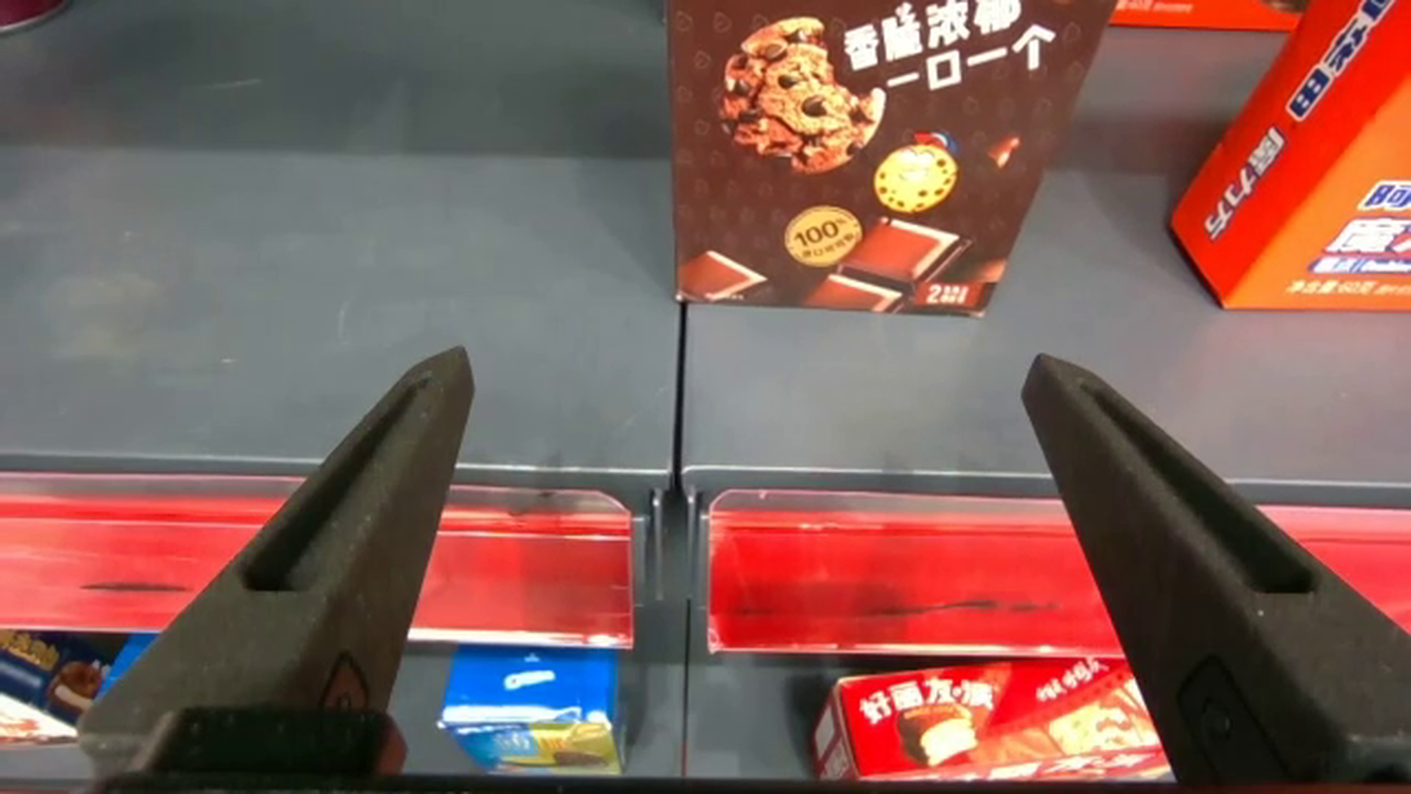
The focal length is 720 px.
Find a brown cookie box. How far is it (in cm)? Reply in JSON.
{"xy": [869, 144], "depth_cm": 17.6}
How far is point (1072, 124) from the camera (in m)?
0.284
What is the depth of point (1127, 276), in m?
0.230
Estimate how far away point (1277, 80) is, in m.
0.200
